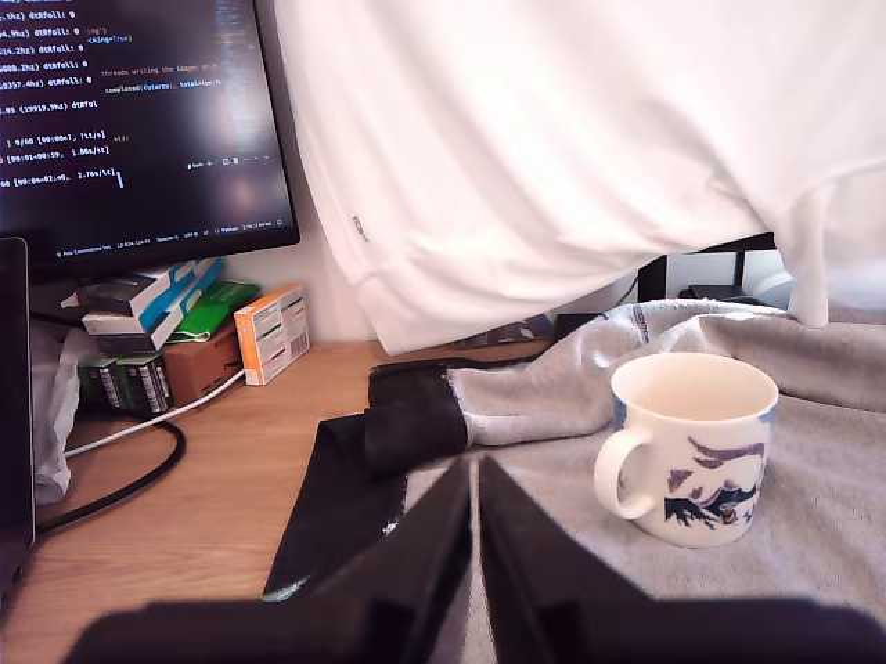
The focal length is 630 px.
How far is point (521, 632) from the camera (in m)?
0.085
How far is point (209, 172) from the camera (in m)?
0.519
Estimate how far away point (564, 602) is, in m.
0.067
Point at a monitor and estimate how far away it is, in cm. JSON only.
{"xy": [133, 123], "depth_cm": 48.8}
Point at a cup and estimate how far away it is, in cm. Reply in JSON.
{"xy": [694, 448], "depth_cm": 30.2}
